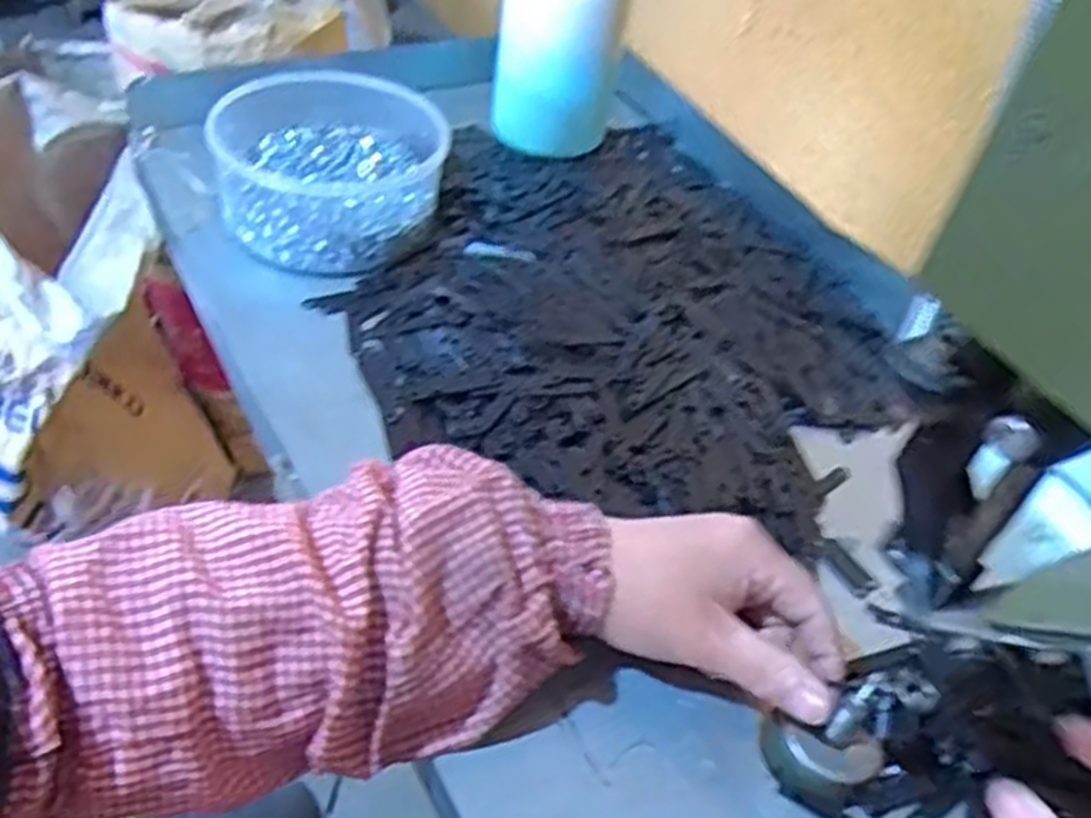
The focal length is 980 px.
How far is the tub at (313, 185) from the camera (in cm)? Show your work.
Endpoints: (204, 139), (452, 139)
Real size ≈ 16.6 cm
Apparent size = 452 − 204 = 248 px
Distance = focal length × real size ÷ apparent size = 980 × 16.6 ÷ 248 = 65.6 cm
